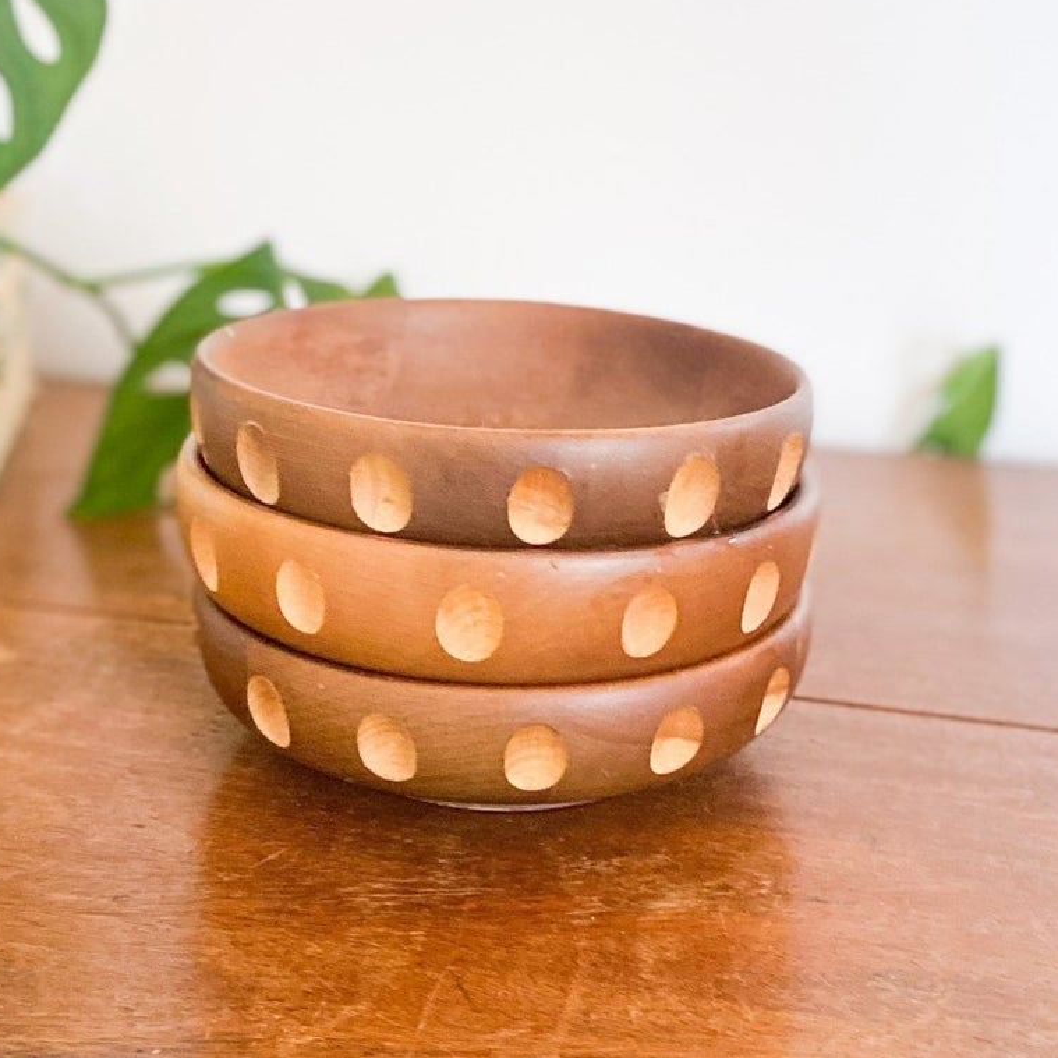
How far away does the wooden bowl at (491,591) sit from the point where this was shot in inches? 19.6 in
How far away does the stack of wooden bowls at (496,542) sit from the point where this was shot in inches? 19.9 in
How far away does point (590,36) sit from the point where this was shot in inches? 33.3 in
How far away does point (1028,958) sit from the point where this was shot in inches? 19.5 in
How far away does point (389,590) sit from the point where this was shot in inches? 20.0 in
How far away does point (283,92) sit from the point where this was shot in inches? 34.8 in
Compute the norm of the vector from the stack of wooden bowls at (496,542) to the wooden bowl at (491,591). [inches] 0.5 in
